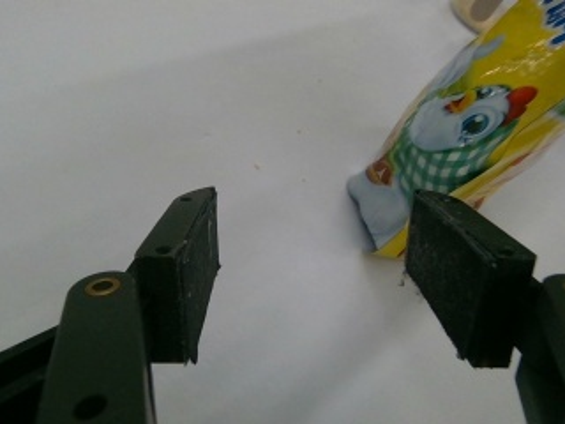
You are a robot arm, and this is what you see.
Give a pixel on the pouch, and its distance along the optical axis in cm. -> [465, 133], 14.7 centimeters
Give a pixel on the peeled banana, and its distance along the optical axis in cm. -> Not visible.
